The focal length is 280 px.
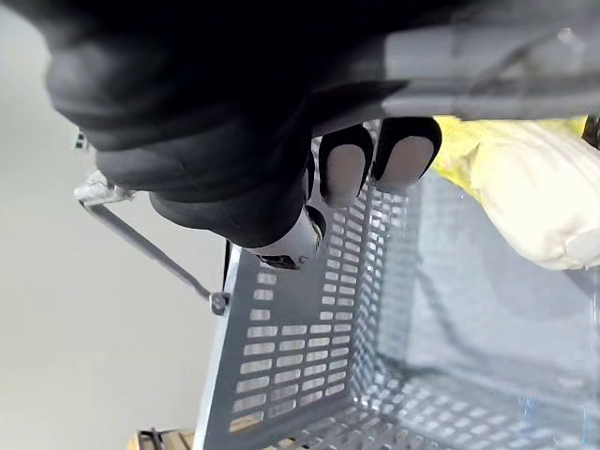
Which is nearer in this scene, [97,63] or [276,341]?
[97,63]

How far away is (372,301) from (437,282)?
0.07 metres

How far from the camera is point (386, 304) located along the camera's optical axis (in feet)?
1.04

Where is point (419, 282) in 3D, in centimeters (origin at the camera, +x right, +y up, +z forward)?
(13.5, -5.0, 30.1)

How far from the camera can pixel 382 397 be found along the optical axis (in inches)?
11.76

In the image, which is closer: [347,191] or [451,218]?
[347,191]

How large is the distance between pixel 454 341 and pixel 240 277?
22.1 centimetres

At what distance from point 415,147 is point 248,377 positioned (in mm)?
206

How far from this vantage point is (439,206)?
312 millimetres

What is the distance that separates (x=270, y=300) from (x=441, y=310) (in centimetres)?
17.8

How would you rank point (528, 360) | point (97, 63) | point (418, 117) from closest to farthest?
point (97, 63) < point (418, 117) < point (528, 360)

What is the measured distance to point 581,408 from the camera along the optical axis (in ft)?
0.69

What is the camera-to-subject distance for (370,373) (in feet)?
1.02

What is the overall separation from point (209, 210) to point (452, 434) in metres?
0.30

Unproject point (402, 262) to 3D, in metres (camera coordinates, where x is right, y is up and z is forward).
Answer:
(0.123, -0.029, 0.315)

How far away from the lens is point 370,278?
0.33 meters

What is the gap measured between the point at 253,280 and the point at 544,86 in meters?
0.20

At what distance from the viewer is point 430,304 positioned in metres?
0.29

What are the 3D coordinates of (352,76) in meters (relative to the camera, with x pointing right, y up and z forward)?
(0.014, 0.037, 0.066)

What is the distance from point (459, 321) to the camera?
0.28m

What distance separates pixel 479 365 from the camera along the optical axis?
26.5 centimetres

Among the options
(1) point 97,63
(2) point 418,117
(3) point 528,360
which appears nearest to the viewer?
(1) point 97,63

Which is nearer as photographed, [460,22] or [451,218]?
[460,22]
